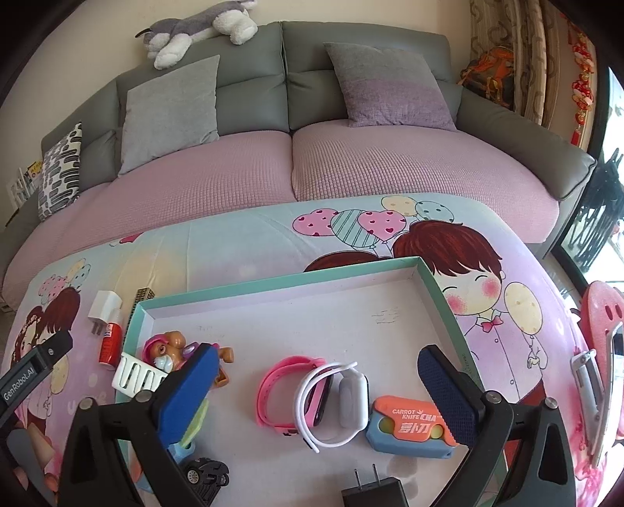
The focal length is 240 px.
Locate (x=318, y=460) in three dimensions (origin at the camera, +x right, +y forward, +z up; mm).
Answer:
(1, 134, -131)

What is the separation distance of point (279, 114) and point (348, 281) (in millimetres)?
802

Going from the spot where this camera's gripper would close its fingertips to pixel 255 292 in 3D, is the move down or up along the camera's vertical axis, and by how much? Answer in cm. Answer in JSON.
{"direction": "up", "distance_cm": 2.1}

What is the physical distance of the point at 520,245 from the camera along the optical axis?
10.15 inches

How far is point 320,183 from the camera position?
421 millimetres

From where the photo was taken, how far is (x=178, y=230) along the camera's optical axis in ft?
1.05

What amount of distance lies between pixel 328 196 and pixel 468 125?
0.81 metres

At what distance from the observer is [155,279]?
0.843 feet

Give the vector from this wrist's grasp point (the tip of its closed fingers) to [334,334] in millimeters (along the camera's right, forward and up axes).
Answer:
(14, 72, -14)

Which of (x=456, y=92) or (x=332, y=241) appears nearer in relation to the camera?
(x=332, y=241)

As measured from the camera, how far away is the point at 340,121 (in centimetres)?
68.9

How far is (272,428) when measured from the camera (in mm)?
151

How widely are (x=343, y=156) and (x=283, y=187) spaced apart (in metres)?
0.14

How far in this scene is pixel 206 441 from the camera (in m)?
0.14

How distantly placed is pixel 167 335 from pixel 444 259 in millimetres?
289

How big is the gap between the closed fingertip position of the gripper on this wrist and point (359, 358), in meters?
0.07

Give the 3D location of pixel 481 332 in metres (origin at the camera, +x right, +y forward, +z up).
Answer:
(0.154, 0.182, -0.053)

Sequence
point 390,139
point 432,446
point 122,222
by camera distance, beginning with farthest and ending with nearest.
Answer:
point 390,139, point 122,222, point 432,446

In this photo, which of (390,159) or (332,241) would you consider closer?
(332,241)

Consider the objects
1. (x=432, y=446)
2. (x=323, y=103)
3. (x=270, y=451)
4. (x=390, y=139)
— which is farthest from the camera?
(x=323, y=103)

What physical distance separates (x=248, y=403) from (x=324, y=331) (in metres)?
0.09

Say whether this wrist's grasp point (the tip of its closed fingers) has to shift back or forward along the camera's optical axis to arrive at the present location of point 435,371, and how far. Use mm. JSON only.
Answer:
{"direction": "back", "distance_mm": 44}

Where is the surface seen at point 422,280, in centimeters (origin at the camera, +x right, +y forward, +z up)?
(10.1, 21.4, -0.5)

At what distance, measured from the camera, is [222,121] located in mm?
668

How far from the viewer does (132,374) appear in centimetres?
13.2

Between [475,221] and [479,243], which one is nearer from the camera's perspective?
[479,243]

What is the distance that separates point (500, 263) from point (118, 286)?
0.51 metres
